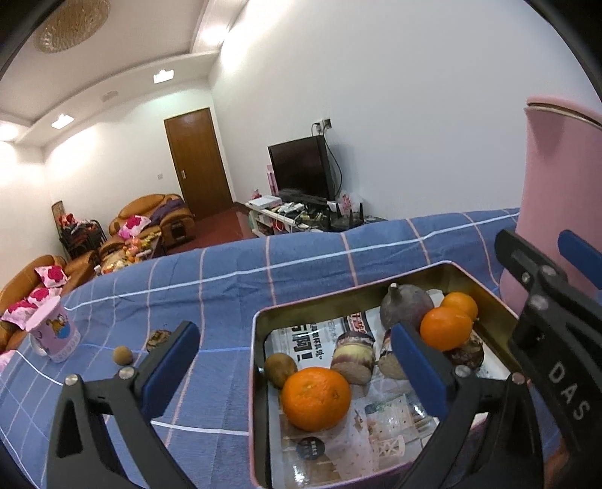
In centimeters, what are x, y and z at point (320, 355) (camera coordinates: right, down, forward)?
(2.3, 8.7, 18.9)

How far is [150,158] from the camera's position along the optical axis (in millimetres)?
3246

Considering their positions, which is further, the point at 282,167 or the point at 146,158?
the point at 146,158

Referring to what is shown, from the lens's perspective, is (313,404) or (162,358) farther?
(313,404)

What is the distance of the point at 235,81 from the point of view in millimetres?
2339

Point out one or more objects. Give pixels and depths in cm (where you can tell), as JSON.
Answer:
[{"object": "pink printed cup", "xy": [52, 331]}, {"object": "metal tin", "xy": [260, 320], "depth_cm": 19.1}, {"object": "small brown fruit", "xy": [122, 354], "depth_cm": 19.9}, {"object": "kiwi", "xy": [279, 368], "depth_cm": 16.2}, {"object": "purple round fruit", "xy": [405, 311], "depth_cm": 16.3}]

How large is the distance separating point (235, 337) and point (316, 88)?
1.69 metres

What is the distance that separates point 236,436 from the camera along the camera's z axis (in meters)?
0.13

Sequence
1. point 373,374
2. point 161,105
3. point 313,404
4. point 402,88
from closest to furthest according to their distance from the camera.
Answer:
1. point 313,404
2. point 373,374
3. point 402,88
4. point 161,105

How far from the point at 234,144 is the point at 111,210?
2490 mm

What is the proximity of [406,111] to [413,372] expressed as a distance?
1.21m

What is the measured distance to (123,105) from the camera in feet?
8.49

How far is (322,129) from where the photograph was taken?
1.42 metres

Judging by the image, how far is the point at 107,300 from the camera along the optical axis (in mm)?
287

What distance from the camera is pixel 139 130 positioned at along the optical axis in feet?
9.70

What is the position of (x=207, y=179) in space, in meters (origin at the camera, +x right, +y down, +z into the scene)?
(-1.624, -1.448, 3.918)

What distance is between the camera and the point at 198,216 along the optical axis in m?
4.02

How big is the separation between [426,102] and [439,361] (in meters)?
1.15
